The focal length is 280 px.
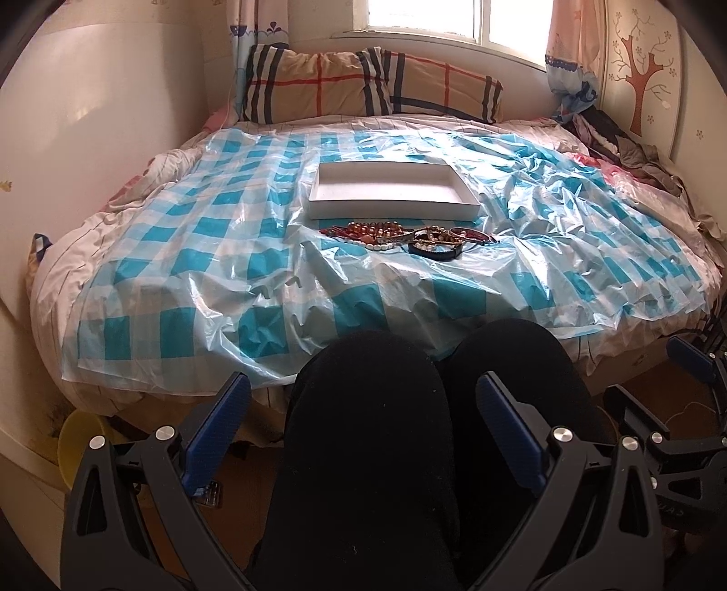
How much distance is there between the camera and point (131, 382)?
0.248 metres

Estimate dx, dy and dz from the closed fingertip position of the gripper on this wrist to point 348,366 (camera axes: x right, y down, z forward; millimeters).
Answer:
(-10, 20, 84)

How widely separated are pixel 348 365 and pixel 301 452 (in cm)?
7.8

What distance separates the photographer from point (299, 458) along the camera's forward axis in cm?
16.0

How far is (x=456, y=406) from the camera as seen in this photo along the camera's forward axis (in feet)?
0.731

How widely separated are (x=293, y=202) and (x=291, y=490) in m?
0.451

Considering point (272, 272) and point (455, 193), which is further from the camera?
point (455, 193)

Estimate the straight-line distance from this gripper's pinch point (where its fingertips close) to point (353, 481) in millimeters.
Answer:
82

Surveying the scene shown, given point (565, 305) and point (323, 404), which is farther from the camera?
point (565, 305)

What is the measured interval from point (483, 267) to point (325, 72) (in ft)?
3.596

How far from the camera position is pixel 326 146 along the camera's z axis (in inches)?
30.91

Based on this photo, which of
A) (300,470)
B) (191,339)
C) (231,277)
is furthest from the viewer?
(231,277)

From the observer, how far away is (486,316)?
283 millimetres

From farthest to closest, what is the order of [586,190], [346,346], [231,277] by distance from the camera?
[586,190] > [231,277] > [346,346]

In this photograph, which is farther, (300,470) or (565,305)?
(565,305)

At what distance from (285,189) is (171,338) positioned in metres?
0.385

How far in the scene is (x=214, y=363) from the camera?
10.26 inches

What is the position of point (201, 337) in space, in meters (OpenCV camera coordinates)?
(-0.173, 0.044, 0.264)

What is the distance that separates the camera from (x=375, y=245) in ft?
1.231

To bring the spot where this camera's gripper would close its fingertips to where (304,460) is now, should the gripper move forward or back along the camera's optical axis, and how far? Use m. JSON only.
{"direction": "forward", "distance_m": 0.028}

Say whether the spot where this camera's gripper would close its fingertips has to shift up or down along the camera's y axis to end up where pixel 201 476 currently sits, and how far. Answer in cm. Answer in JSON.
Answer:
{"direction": "down", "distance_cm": 1.9}

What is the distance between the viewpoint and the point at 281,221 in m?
0.444

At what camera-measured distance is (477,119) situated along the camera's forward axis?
3.409 ft

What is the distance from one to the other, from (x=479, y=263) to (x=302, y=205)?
30.7cm

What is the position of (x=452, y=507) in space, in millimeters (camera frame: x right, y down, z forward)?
(59, 136, 136)

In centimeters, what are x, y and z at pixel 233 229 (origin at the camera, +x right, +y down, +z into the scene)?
(-21.0, -10.9, 41.8)

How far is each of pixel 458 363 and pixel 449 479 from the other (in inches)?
4.52
